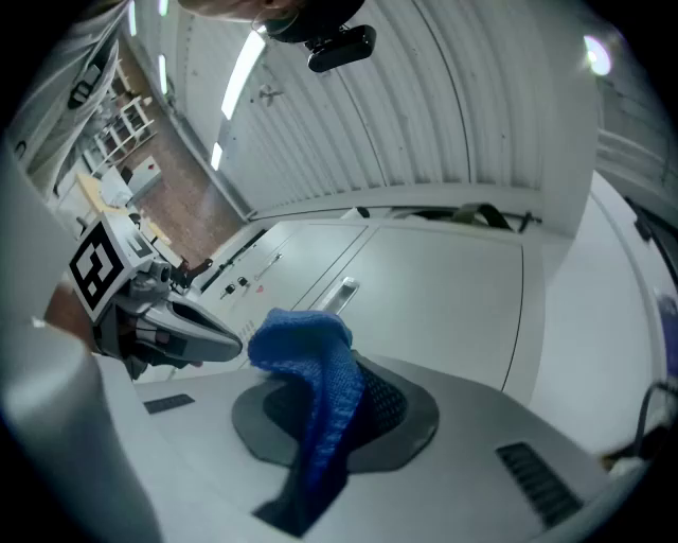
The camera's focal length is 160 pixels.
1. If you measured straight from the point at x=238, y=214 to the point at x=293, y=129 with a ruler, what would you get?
361.1 centimeters
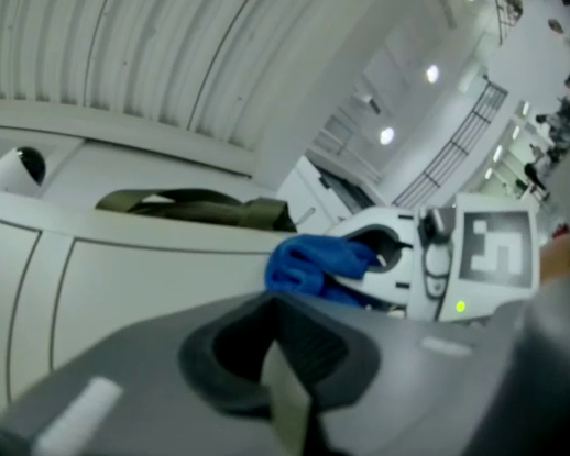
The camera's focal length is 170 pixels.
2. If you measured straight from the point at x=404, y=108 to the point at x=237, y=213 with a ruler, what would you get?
598.6 centimeters
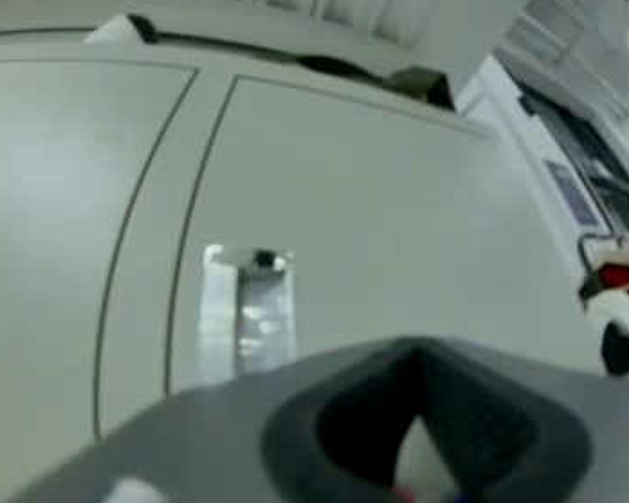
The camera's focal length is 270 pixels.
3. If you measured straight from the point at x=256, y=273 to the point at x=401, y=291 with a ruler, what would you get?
7.8 centimeters
